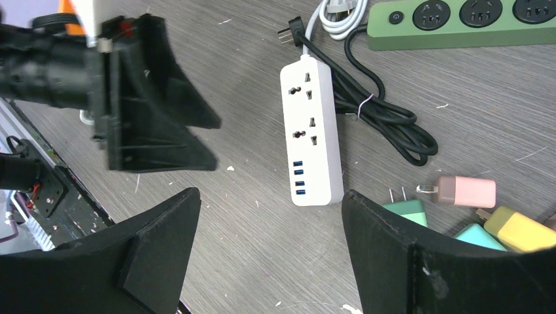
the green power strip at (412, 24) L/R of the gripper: right
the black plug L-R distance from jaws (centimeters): right: 3.1
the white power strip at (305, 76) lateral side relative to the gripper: right
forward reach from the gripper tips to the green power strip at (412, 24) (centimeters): 23.5
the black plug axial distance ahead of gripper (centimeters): 27.6
